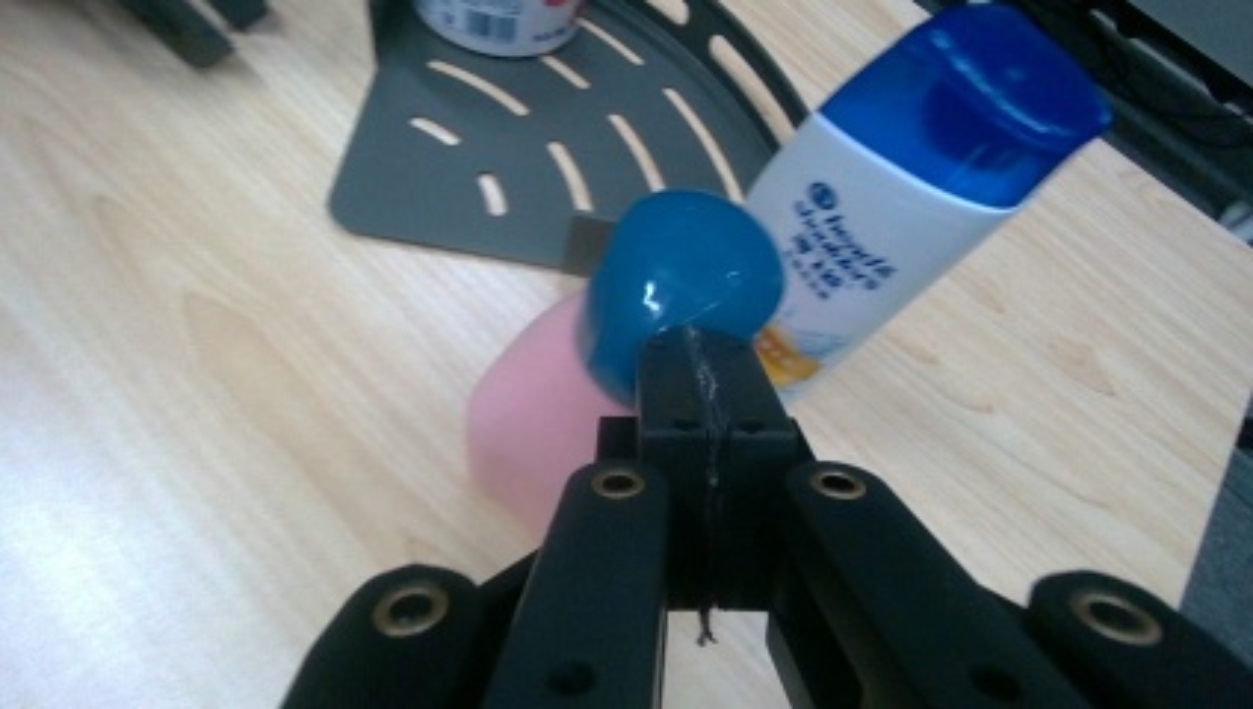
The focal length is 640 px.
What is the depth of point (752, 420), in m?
0.083
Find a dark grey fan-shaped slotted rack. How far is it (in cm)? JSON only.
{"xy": [509, 149], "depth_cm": 30.6}
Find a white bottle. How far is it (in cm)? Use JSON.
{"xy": [923, 152], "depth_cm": 14.4}
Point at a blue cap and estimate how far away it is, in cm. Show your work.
Location: (973, 104)
Endpoints: (901, 41), (1041, 181)
Apparent span = sqrt((1041 - 901)^2 + (181 - 41)^2) = 198 px
Physical span ≈ 4.2 cm
Distance = focal length * physical span / apparent span = 640 * 4.2 / 198 = 13.6 cm
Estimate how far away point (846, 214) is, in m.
0.164
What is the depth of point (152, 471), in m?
0.213
